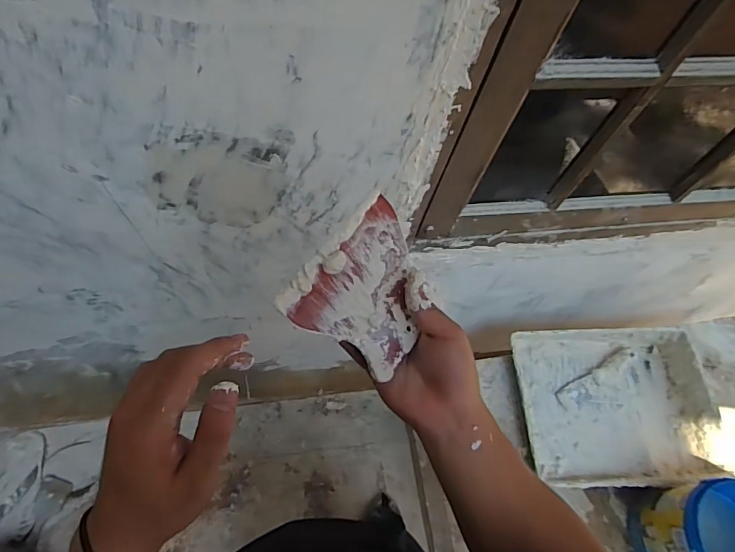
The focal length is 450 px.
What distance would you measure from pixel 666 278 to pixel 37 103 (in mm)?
1146

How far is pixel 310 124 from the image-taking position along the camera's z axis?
465mm

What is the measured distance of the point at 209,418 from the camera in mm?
238

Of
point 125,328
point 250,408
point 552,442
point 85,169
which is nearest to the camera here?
point 85,169

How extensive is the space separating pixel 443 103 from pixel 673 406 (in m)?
0.834

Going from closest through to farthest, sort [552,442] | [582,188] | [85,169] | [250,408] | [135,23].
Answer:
[135,23] < [85,169] < [552,442] < [582,188] < [250,408]

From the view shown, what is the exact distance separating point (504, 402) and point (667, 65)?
0.612 metres

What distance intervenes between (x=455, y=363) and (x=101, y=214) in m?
0.438

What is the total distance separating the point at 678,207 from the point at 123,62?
0.786m

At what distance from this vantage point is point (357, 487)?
50.22 inches

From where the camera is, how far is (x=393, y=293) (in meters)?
0.350

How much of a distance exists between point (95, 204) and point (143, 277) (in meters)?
0.169

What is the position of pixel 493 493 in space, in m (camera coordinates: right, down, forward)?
(0.092, 0.162, 0.345)

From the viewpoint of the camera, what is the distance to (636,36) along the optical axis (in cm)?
47.8

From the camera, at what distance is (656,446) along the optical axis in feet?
3.006

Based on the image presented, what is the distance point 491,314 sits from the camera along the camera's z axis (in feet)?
3.272

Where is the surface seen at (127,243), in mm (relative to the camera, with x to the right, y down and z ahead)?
(-313, -42, 563)

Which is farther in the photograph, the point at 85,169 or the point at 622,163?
the point at 622,163

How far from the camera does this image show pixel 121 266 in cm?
60.6

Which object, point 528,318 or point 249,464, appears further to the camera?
point 249,464

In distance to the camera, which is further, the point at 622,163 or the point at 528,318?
the point at 622,163

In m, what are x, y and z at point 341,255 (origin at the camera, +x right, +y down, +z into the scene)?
(-0.020, -0.014, 0.326)

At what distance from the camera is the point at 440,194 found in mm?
619
